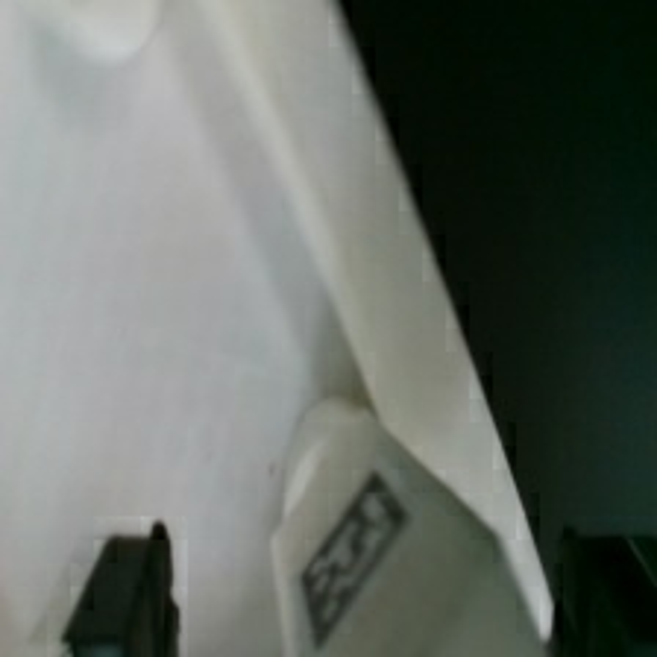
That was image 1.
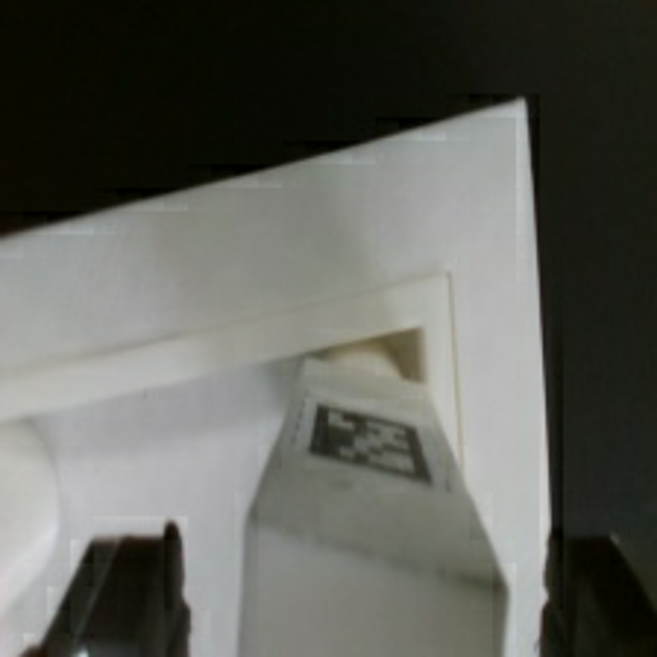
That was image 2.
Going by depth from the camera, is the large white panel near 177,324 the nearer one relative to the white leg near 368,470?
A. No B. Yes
A.
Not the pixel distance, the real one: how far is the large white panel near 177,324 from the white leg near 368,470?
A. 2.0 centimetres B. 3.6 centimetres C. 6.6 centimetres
C.
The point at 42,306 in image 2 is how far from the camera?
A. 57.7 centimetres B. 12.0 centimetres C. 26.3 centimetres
B.
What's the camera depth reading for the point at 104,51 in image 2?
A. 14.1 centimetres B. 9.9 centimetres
A.
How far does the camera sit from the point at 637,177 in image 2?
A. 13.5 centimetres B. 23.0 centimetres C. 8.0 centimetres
A.
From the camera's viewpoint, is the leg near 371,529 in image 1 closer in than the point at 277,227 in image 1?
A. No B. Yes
B.
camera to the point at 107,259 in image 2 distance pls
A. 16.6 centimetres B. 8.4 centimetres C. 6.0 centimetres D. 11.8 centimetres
D.
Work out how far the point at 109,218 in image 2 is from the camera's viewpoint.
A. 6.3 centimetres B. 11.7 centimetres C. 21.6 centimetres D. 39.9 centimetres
B.
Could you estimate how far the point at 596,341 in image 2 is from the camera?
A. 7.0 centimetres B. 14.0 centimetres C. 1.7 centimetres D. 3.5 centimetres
B.
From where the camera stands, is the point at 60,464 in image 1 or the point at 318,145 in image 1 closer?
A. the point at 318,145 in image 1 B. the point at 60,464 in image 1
A.
